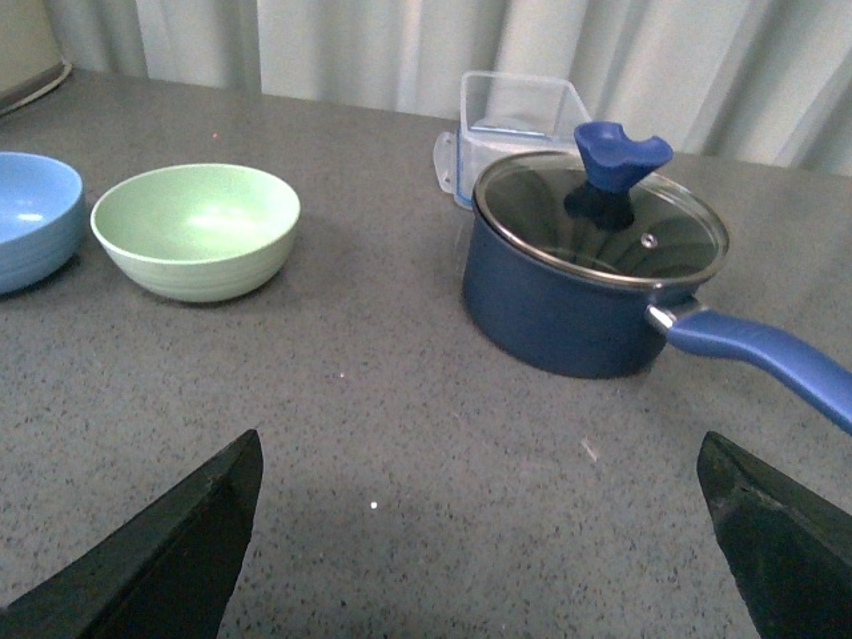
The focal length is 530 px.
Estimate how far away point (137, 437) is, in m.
0.28
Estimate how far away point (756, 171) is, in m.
0.68
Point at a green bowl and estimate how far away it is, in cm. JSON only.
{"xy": [195, 229], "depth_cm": 41.6}
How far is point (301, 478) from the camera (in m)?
0.28
